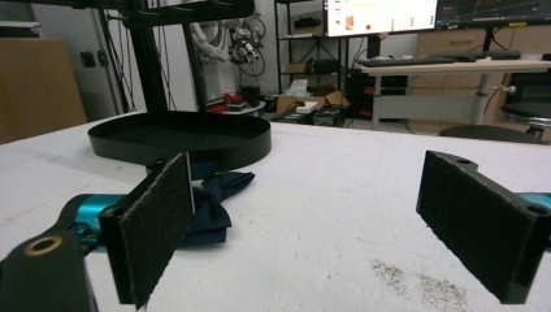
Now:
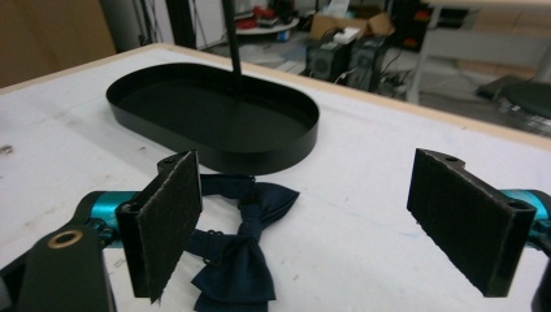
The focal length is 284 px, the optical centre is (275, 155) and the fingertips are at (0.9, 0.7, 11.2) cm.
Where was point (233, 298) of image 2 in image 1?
[194, 228]
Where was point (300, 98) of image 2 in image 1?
[256, 122]
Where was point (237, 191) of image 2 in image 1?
[201, 172]
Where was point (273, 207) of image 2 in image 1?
[232, 179]
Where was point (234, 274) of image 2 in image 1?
[196, 217]
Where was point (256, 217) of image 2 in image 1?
[217, 185]
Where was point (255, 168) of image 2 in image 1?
[219, 165]
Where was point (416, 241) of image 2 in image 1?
[351, 193]
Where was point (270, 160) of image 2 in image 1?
[231, 159]
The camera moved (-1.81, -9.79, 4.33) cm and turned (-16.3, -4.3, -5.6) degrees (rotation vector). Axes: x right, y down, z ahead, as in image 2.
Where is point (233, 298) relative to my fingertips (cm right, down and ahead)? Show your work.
Match in image 1: (194, 228)
Lens distortion: small
Without the rotation = (194, 228) rotated by (16.3, 4.3, 5.6) degrees = (216, 138)
Shift in y = 138 − 298 = -160 px
Pixels from centre = 138 − 155 = -17 px
Depth = (focal length × move down − pixels from centre × move ahead) / shift = (284 × (-9.79) − (-17) × 4.33) / (-160) = (-2780.36 − (-73.61)) / (-160) = -2706.75 / (-160) = 16.9 cm
Right of the camera = (x − centre x) × depth / focal length = (233 − 275) × 16.9 / 284 = -2.5 cm
Down from the camera = (y − centre y) × depth / focal length = (298 − 155) × 16.9 / 284 = 8.5 cm
Offset = (right, down, depth) − fingertips = (-2.5, 8.5, 16.9) − (0.9, 0.7, 11.2) = (-3.4, 7.8, 5.7) cm
If I closed now, would that point be between the fingertips? no
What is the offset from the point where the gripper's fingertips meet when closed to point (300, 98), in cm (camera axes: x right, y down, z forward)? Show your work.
Match in image 1: (256, 122)
Lens distortion: small
Without the rotation = (256, 122) rotated by (16.3, 4.3, 5.6) degrees = (285, 34)
Shift in y = 34 − 98 = -64 px
Pixels from centre = 34 − 155 = -121 px
Depth = (focal length × move down − pixels from centre × move ahead) / shift = (284 × (-9.79) − (-121) × 4.33) / (-64) = (-2780.36 − (-523.93)) / (-64) = -2256.43 / (-64) = 35.3 cm
Right of the camera = (x − centre x) × depth / focal length = (300 − 275) × 35.3 / 284 = 3.1 cm
Down from the camera = (y − centre y) × depth / focal length = (98 − 155) × 35.3 / 284 = -7.1 cm
Offset = (right, down, depth) − fingertips = (3.1, -7.1, 35.3) − (0.9, 0.7, 11.2) = (2.2, -7.8, 24.1) cm
If I closed now, would that point be between the fingertips? no
